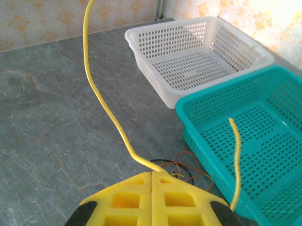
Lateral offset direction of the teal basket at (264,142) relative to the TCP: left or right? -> Right.
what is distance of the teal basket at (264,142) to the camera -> 44.5cm.
